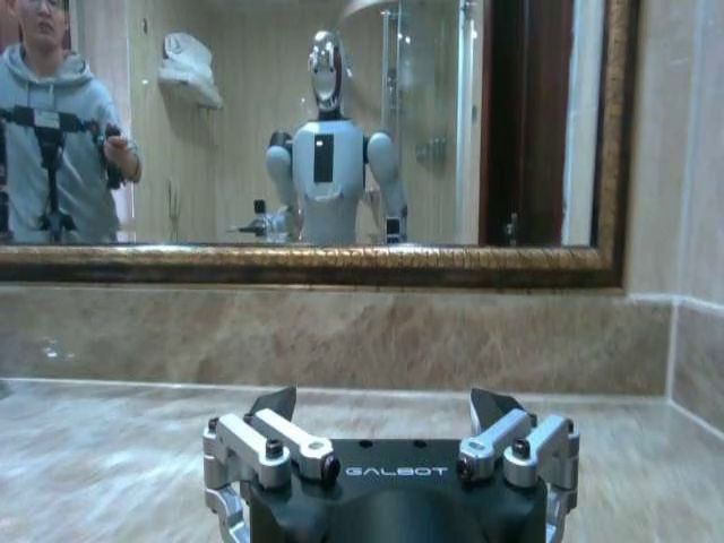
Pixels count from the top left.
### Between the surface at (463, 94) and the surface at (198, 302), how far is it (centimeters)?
Around 201 cm, point to point.

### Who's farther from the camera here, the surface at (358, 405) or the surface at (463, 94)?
The surface at (463, 94) is farther.

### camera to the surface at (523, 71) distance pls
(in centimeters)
Depth: 154 cm.

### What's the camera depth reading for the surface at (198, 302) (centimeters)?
61 cm from the camera.

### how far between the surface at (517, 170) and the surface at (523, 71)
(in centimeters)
Best guess: 30 cm.

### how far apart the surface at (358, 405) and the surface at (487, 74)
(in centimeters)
Best guess: 144 cm.

